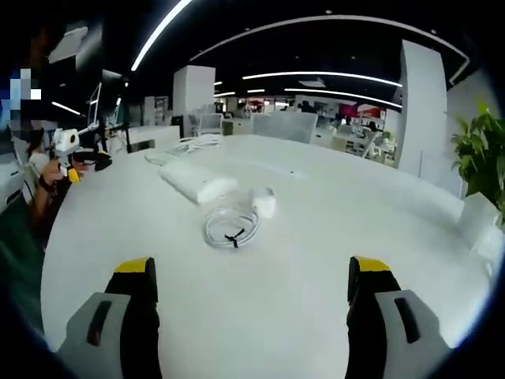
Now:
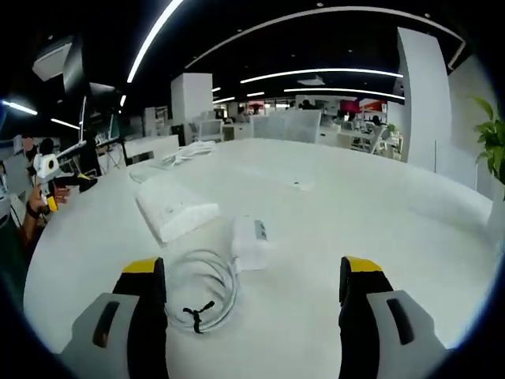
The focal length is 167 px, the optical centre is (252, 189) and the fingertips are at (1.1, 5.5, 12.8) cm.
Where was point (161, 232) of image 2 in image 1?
[197, 195]
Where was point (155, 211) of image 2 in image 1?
[189, 182]
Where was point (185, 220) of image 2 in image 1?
[215, 188]
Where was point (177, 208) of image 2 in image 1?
[208, 179]
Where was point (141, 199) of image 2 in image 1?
[168, 175]
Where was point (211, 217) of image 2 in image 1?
[233, 189]
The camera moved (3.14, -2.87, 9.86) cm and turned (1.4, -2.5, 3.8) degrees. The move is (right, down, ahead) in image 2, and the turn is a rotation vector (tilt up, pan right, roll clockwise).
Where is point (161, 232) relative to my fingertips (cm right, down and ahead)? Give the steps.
Same point in image 1: (197, 195)
Lens distortion: too large to triangulate
Estimated depth ≈ 17.4 cm
Right of the camera ≈ -10.9 cm
Down from the camera ≈ 5.2 cm
From the fingertips = (right, down, depth) − fingertips = (-10.9, 5.2, 17.4) − (1.1, 5.5, 12.8) = (-12.0, -0.3, 4.6) cm
Between the fingers? no
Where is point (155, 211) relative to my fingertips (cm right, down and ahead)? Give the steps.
Same point in image 1: (189, 182)
Lens distortion: too large to triangulate
Estimated depth ≈ 20.6 cm
Right of the camera ≈ -13.6 cm
Down from the camera ≈ 3.1 cm
From the fingertips = (right, down, depth) − fingertips = (-13.6, 3.1, 20.6) − (1.1, 5.5, 12.8) = (-14.7, -2.4, 7.8) cm
Between the fingers? no
